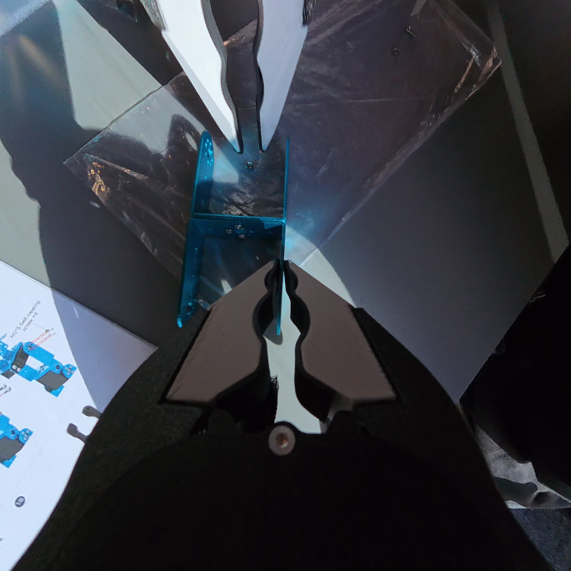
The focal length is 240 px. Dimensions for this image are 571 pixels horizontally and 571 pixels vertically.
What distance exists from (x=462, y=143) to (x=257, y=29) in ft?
0.529

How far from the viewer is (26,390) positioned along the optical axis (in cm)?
14.2

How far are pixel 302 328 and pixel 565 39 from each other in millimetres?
333

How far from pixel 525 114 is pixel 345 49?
0.494 ft

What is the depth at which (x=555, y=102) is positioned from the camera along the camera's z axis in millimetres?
188

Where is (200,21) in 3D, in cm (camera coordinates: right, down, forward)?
(-3.8, -11.6, 10.6)

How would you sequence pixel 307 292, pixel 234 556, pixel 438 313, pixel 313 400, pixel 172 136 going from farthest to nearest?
pixel 172 136
pixel 438 313
pixel 307 292
pixel 313 400
pixel 234 556

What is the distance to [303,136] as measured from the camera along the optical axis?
0.591 feet

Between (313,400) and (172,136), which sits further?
(172,136)

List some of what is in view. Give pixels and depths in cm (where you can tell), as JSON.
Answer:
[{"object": "blue metal bracket", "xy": [238, 228], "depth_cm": 14.8}, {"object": "clear plastic sheet", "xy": [386, 129]}, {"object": "grey worktop", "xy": [448, 247], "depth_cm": 16.4}]

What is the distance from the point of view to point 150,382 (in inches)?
2.65

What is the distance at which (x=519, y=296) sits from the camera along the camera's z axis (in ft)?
0.518

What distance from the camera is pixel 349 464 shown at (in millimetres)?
48

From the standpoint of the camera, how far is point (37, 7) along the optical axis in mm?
200

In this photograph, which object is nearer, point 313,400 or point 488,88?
point 313,400

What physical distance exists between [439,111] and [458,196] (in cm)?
7.2

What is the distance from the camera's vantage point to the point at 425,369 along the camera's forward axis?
2.81 inches

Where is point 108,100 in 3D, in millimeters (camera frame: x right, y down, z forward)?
(-136, -143, 184)
